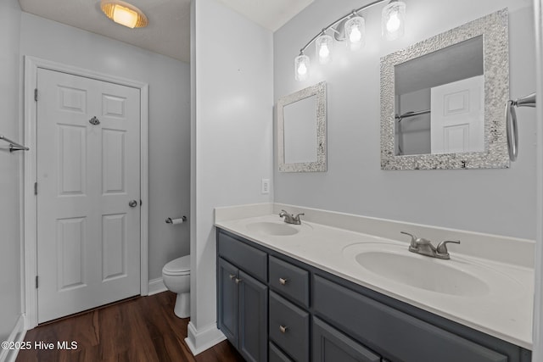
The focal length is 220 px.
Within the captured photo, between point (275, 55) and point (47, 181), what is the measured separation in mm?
2144

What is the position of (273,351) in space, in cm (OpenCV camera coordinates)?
(1, 86, 113)

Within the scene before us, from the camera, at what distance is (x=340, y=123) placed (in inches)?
58.0

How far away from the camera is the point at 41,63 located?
69.3 inches

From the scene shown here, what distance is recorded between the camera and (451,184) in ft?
3.35

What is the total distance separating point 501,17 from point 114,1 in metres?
2.26

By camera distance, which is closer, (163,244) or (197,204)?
(197,204)

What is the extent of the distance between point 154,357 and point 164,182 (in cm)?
148

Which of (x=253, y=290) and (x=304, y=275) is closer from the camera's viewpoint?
(x=304, y=275)

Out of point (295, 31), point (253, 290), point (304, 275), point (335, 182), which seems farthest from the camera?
point (295, 31)

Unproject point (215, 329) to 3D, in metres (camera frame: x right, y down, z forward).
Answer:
(-0.40, 1.06, 1.61)

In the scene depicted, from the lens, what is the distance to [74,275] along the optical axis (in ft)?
6.23

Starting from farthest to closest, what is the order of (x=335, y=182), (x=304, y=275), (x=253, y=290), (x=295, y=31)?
1. (x=295, y=31)
2. (x=335, y=182)
3. (x=253, y=290)
4. (x=304, y=275)

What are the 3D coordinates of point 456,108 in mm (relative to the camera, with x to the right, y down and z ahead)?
(834, -325, 1012)

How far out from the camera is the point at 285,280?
106cm

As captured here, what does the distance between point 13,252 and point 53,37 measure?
167 centimetres

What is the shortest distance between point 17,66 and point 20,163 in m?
0.69

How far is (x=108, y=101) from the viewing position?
80.7 inches

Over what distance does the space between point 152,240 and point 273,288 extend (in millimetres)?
1666

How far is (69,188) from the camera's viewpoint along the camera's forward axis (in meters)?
1.89

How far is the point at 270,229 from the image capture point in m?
1.70

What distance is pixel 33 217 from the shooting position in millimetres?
1741
